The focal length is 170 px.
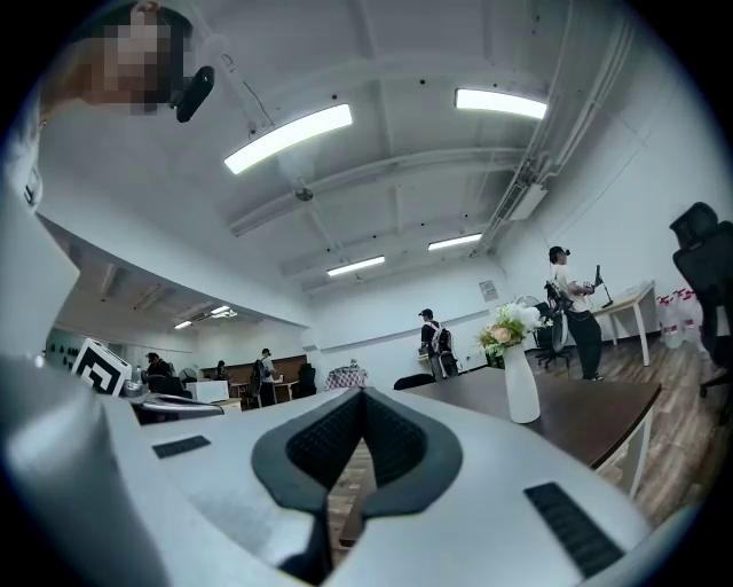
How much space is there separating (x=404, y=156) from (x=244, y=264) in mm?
2993

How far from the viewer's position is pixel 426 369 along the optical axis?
392.0 centimetres

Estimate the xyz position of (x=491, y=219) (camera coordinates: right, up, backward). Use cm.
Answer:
(245.8, 158.2, -278.6)

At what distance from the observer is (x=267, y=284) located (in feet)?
10.207

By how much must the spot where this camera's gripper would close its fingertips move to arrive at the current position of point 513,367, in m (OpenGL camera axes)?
(0.418, -0.134, -0.274)

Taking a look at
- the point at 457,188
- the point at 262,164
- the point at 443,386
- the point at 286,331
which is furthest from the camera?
the point at 286,331

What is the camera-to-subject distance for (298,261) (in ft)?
12.476

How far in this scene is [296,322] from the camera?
3.807 meters

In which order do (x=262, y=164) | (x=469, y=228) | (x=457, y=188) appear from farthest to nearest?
(x=469, y=228) > (x=457, y=188) > (x=262, y=164)

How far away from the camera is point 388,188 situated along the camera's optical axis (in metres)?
2.466

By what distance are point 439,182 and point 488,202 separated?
143.2 centimetres

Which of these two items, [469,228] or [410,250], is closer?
[469,228]

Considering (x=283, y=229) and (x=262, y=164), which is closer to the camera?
(x=262, y=164)

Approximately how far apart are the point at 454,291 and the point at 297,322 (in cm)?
394.2

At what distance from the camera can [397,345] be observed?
4.211 metres

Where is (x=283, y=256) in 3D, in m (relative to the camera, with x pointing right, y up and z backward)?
(-1.782, 0.952, -3.481)

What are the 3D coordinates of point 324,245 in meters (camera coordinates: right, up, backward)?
(-0.870, 1.142, -3.500)

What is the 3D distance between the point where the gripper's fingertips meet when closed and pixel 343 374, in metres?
4.074

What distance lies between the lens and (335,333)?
451.8 cm

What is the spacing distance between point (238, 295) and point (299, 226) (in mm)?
1541

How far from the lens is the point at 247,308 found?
2.521m

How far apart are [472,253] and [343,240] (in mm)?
3347

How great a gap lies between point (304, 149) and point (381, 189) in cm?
123.8

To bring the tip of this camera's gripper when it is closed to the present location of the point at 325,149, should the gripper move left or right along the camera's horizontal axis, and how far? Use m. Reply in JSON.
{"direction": "left", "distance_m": 0.500}

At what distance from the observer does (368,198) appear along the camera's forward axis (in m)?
2.595

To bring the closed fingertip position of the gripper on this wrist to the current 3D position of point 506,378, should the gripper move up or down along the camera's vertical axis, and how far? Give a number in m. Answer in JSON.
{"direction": "down", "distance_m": 0.179}

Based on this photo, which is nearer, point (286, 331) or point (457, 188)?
point (457, 188)
